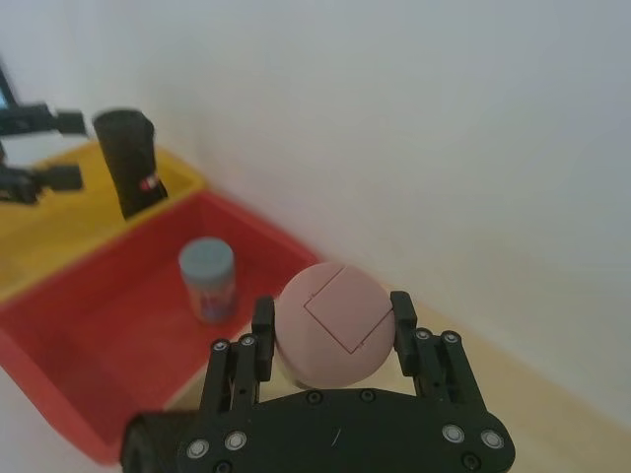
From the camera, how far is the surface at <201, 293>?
Approximately 360mm
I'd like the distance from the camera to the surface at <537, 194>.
Approximately 244mm
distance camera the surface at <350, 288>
Approximately 167mm
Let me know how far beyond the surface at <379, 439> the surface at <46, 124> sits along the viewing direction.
Approximately 191mm
